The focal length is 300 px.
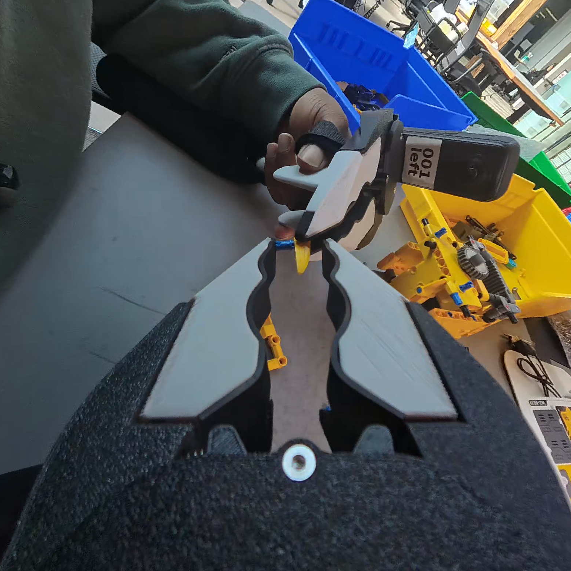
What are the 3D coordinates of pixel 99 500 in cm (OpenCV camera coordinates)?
(-3.1, 3.6, 5.4)

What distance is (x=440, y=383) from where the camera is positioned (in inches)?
2.70

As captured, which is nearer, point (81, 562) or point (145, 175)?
point (81, 562)

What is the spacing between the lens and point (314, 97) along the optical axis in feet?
0.74

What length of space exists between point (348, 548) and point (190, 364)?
0.161ft

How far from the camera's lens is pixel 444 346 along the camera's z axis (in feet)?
0.25

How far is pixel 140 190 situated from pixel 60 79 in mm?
81

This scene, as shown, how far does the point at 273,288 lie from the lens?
25.4 cm

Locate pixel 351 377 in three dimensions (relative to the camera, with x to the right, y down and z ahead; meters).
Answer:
(0.016, 0.022, 0.071)

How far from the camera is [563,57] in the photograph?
438.9 centimetres

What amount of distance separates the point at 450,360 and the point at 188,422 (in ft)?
0.21

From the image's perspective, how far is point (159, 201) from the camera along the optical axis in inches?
9.55

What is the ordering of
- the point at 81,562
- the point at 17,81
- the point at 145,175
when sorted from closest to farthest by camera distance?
the point at 81,562, the point at 17,81, the point at 145,175

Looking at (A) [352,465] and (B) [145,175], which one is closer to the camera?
(A) [352,465]

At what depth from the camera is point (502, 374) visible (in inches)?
13.63

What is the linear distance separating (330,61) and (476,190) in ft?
1.41

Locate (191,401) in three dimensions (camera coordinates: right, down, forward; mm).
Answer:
(-20, 25, 68)

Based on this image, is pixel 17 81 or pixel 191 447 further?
pixel 17 81

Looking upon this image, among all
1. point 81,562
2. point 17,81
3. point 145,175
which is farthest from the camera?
point 145,175

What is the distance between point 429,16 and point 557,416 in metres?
2.64

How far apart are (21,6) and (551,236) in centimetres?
66.1

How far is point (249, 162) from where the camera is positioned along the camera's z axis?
11.31 inches

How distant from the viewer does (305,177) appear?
176 millimetres
